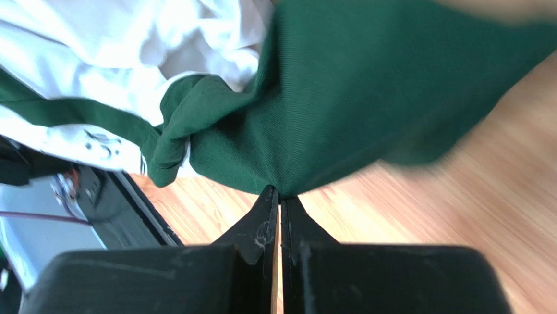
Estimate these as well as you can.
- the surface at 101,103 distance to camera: 0.289 m
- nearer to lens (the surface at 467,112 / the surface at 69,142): the surface at 467,112
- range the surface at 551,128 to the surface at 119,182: 0.495 m
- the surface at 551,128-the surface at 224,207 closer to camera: the surface at 551,128
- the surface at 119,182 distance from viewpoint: 0.466 m
